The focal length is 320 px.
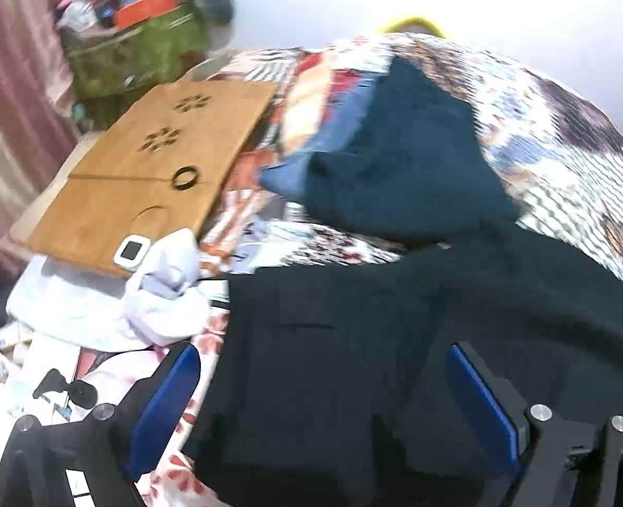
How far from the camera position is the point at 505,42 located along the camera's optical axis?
1027mm

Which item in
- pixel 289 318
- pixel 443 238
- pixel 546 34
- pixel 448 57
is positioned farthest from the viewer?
pixel 546 34

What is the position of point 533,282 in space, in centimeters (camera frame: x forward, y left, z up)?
(20.4, -17.1, -2.2)

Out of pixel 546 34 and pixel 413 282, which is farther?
pixel 546 34

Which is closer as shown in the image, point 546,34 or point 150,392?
point 150,392

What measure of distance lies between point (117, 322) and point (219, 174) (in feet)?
0.856

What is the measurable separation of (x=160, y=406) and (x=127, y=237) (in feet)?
1.154

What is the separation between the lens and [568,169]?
329 millimetres

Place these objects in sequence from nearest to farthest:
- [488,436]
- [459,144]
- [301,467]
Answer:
1. [488,436]
2. [301,467]
3. [459,144]

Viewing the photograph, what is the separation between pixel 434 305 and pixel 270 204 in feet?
0.922

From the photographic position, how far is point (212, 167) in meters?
0.456

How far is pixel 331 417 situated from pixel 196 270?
0.252 m

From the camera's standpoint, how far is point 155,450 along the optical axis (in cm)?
6.7

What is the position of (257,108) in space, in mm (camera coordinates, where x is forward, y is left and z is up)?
(561, 103, 275)

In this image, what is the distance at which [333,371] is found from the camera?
216mm

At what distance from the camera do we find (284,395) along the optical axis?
8.19 inches

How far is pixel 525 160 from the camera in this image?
0.370 meters

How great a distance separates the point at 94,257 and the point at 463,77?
743 mm

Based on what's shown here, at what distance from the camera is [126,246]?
35.5 centimetres

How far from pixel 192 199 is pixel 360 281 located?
0.276 metres

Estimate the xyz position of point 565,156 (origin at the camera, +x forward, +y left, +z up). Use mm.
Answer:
(425, -458, 179)

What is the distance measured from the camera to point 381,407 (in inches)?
7.37

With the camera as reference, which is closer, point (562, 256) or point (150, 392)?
point (150, 392)
